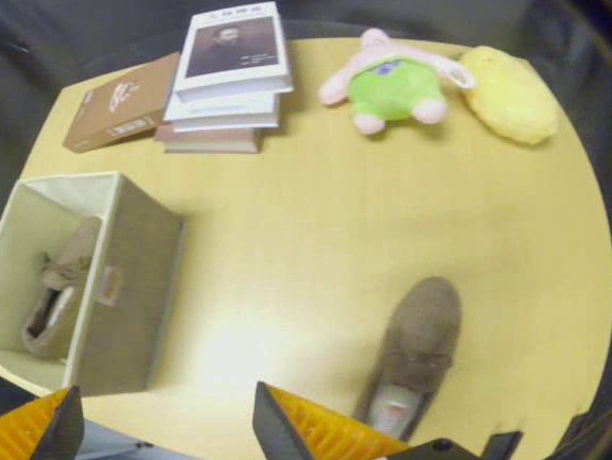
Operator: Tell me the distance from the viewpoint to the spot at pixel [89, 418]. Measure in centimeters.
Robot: about 36.0 centimeters
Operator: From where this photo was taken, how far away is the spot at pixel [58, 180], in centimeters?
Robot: about 33.1 centimeters
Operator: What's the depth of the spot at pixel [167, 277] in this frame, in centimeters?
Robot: about 42.7 centimeters
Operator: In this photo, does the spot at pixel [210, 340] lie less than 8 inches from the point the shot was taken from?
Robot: no
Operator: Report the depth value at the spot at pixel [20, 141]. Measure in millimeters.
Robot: about 762 millimeters
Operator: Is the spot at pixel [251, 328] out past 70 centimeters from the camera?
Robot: no
